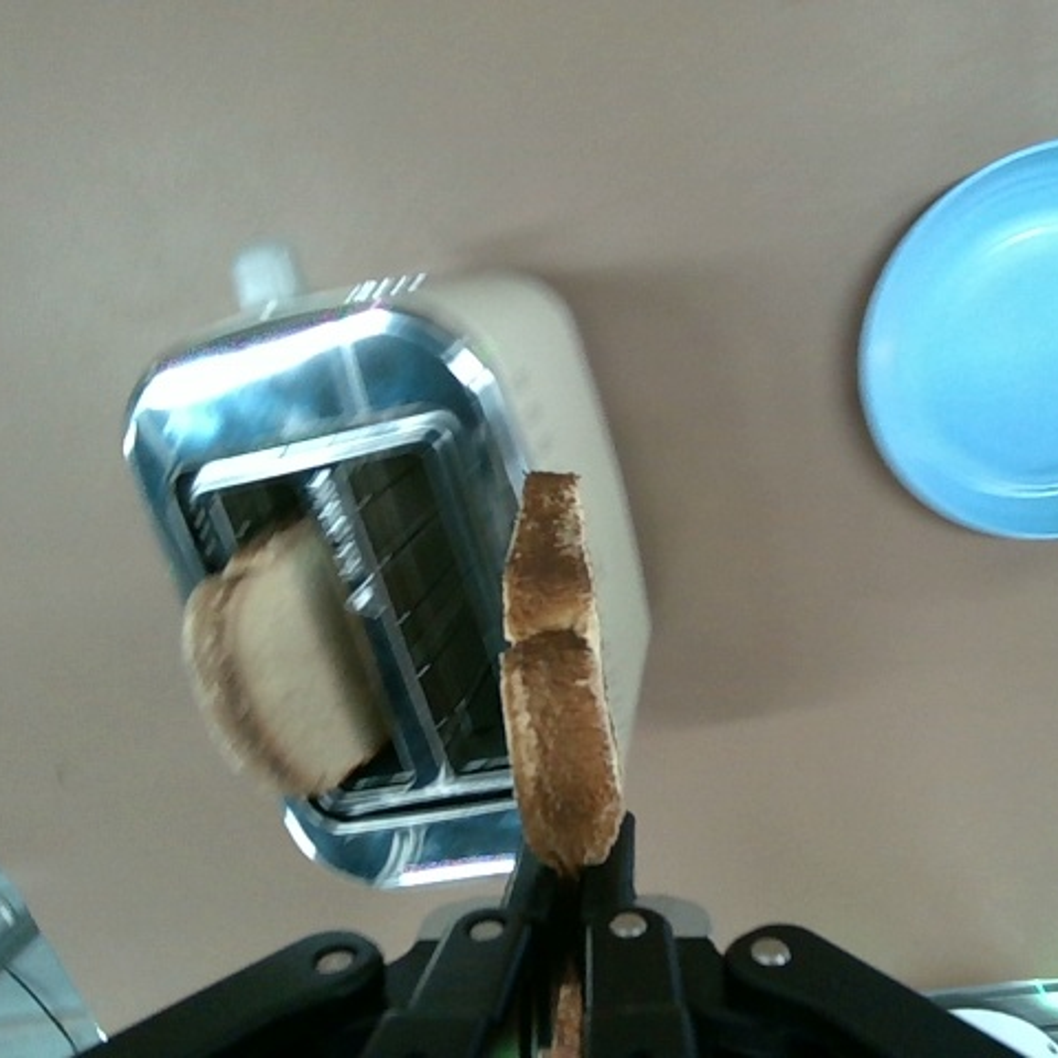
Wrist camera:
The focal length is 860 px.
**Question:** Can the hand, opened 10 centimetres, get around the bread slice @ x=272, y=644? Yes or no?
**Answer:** yes

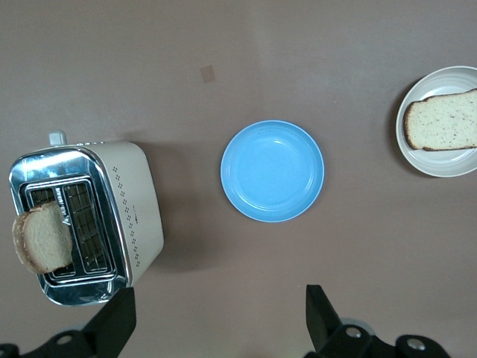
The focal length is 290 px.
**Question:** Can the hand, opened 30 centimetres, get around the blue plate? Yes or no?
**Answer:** yes

